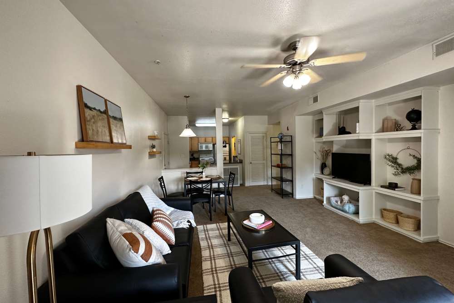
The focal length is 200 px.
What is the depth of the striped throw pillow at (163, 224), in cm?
202.1
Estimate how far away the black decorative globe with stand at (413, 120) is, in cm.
298.3
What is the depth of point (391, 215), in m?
3.385
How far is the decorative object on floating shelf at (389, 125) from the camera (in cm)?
341.2
